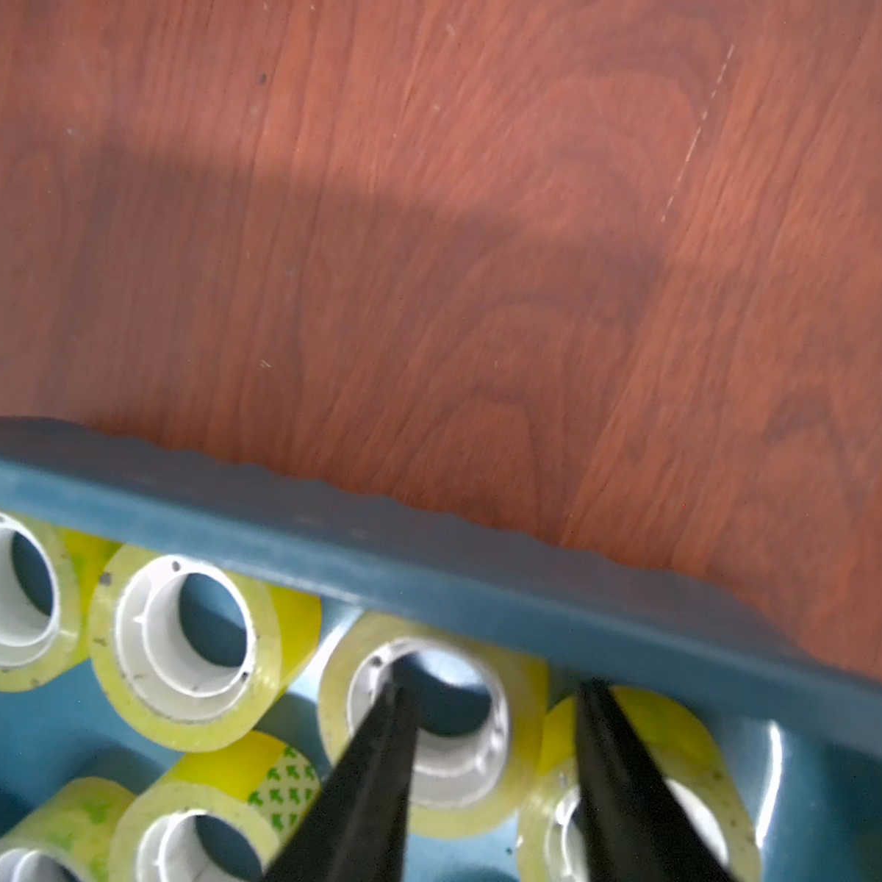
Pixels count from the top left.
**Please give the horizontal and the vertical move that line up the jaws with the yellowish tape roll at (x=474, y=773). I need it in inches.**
Left by 0.3 inches, then down by 0.8 inches.

